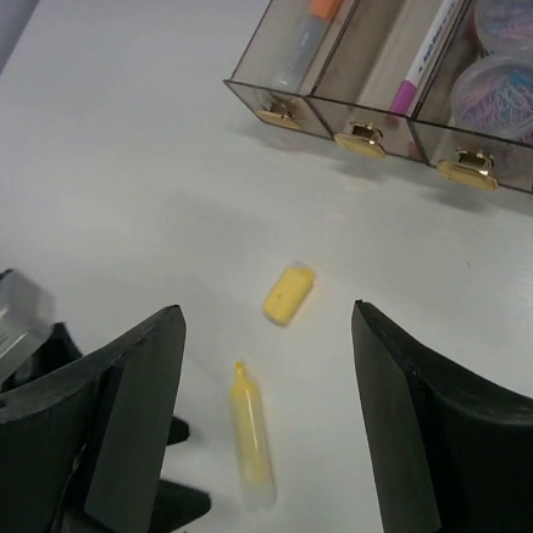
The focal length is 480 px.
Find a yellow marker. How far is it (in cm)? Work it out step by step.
Pixel: (253, 456)
Opposite edges: (239, 362), (260, 509)
Size in the image = sqrt((260 - 239)^2 + (509 - 362)^2) = 148 px
Actual size: about 10.2 cm
Depth = focal length * actual size / size in the image = 480 * 10.2 / 148 = 33.1 cm
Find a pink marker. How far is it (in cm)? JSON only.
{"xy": [407, 89], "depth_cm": 36.7}
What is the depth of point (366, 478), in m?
0.311
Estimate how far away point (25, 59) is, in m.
0.649
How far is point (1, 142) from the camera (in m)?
0.615
